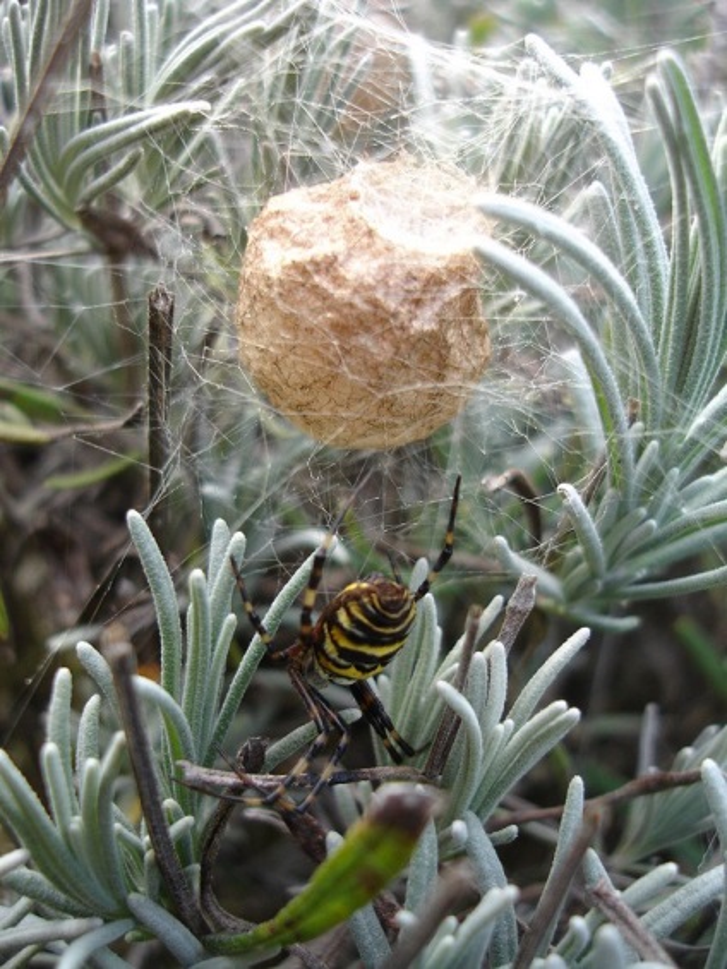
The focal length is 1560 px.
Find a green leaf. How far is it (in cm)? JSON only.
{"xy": [343, 875], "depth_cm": 11.8}
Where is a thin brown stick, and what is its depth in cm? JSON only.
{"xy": [158, 403], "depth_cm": 17.1}
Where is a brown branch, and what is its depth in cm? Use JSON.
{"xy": [607, 798], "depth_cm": 14.2}
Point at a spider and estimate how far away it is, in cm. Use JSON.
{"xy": [347, 654], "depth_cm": 15.7}
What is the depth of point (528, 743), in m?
0.145
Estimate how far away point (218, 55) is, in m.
0.179
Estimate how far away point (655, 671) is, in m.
0.213
